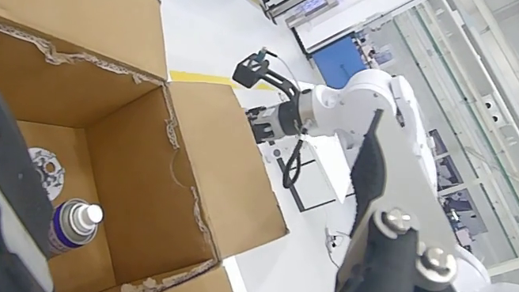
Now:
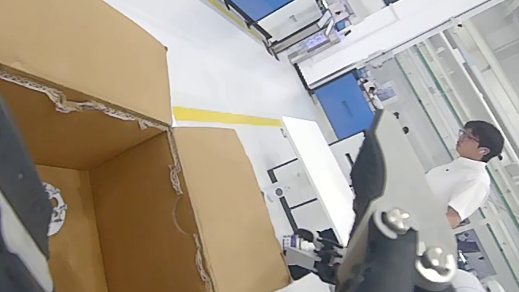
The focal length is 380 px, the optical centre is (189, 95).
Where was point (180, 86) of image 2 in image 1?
[176, 50]
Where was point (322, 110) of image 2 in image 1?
[320, 74]
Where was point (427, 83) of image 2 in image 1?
[425, 46]
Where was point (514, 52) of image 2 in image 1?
[513, 13]
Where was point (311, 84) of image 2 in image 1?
[308, 48]
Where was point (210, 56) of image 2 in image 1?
[206, 20]
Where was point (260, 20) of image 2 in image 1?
out of view
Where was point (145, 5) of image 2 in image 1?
out of view
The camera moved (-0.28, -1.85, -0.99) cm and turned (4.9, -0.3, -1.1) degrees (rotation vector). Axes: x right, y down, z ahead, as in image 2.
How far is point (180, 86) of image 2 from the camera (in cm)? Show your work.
Same point in image 1: (176, 50)
Lens distortion: small
Corrected for the turn = (176, 50) rotated by (-4.9, 0.3, 1.1) degrees = (179, 82)
Disparity in y = 82 - 86 = -4 px, too small to triangulate
Estimated depth ≈ 256.3 cm
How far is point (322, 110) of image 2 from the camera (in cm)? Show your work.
Same point in image 1: (320, 74)
Lens distortion: small
Corrected for the turn = (320, 74) rotated by (-4.9, 0.3, 1.1) degrees = (322, 109)
Disparity in y = 109 - 110 = -1 px, too small to triangulate
Estimated depth ≈ 673.2 cm
